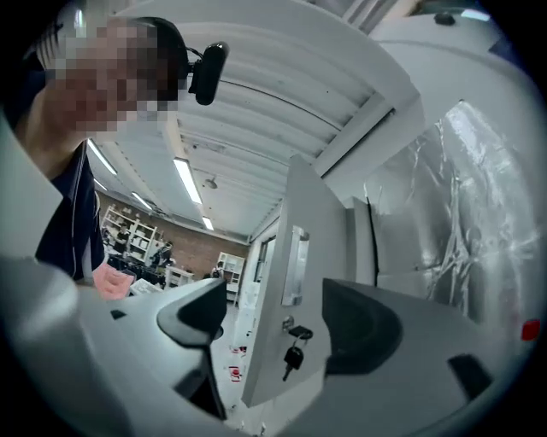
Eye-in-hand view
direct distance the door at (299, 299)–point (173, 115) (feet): 6.4
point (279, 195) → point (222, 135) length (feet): 4.4
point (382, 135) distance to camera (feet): 2.3
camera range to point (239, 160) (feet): 5.5
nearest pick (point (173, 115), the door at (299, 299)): door at (299, 299)
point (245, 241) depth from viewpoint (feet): 17.0
